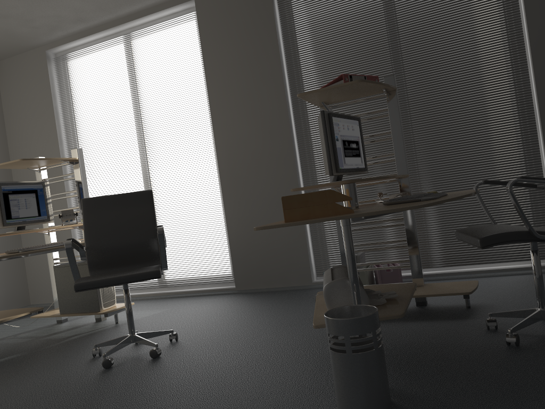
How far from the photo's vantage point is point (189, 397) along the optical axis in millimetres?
2157

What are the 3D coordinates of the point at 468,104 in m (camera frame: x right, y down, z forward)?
(1.59, -0.81, 3.84)

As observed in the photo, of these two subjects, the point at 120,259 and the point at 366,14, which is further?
the point at 366,14

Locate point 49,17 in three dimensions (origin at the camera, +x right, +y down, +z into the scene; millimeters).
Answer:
(-2243, -1874, 4742)

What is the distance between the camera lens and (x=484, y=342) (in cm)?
232

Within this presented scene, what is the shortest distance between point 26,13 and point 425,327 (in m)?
4.55

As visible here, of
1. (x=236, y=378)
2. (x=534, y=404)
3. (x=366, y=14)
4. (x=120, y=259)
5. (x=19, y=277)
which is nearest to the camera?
(x=534, y=404)

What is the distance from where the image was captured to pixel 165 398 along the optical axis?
7.19 feet

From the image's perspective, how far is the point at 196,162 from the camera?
4963 mm

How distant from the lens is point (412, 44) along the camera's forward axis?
399 centimetres

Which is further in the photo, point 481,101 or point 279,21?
point 279,21

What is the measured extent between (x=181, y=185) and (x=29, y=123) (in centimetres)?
217

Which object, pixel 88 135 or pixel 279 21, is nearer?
pixel 279 21

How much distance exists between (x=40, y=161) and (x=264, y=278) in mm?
2234

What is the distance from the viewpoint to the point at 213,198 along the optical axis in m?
4.76

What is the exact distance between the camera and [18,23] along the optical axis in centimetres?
476

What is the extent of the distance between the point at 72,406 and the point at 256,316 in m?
1.55

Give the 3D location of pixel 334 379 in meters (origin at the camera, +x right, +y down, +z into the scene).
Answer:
(0.24, 0.67, 1.80)

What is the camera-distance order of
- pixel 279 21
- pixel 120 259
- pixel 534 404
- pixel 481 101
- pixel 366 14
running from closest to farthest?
1. pixel 534 404
2. pixel 120 259
3. pixel 481 101
4. pixel 366 14
5. pixel 279 21

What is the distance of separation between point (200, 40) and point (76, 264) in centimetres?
272

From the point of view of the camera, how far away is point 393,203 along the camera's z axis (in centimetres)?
235

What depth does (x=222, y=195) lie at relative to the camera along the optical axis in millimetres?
4722

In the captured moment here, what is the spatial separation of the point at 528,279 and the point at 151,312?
3127 mm
